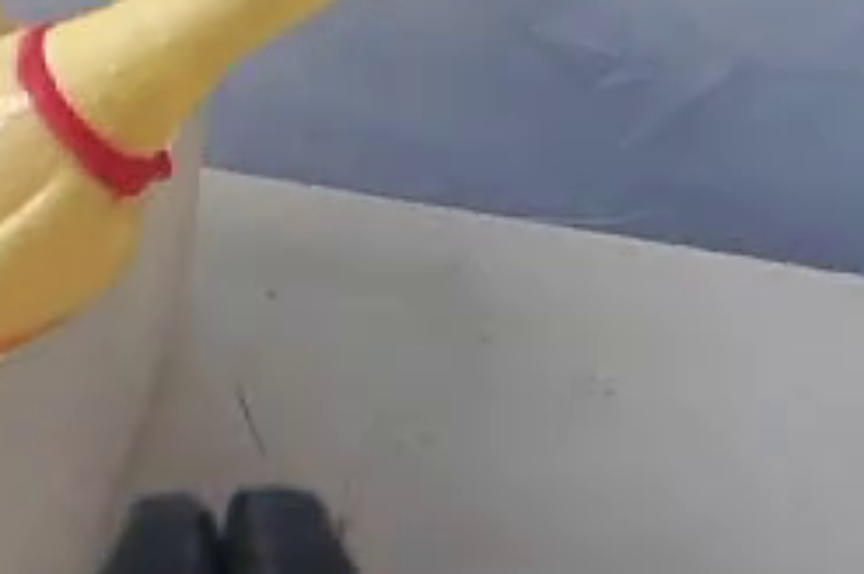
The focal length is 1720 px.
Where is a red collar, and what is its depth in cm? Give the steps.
Location: (106, 162)
Endpoints: (18, 50), (150, 186)
Size in pixels = sqrt((150 - 18)**2 + (186 - 50)**2) = 190 px
True size ~ 4.5 cm
Depth = focal length * true size / size in pixels = 1720 * 4.5 / 190 = 40.7 cm
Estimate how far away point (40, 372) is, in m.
0.429
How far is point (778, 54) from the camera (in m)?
0.778
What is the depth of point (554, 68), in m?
0.816
